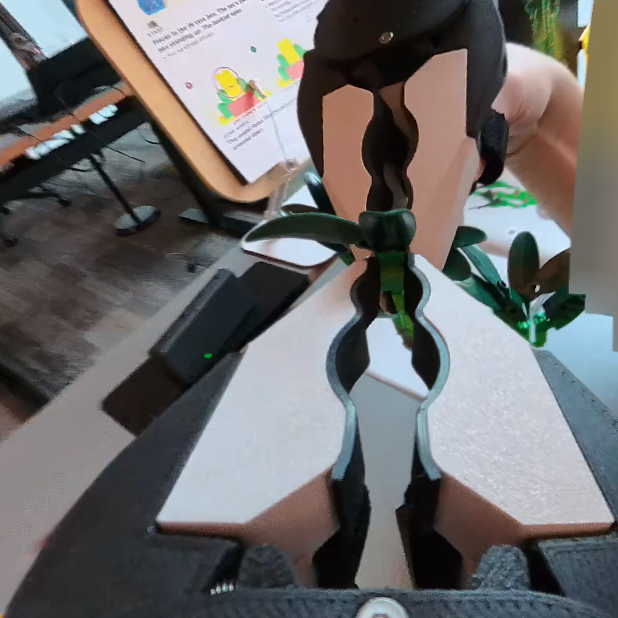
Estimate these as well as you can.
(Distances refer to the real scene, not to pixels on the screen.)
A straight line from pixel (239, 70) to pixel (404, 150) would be 35.3 cm long.
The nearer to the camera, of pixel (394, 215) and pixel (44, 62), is pixel (394, 215).
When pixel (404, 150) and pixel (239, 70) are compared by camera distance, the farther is pixel (239, 70).
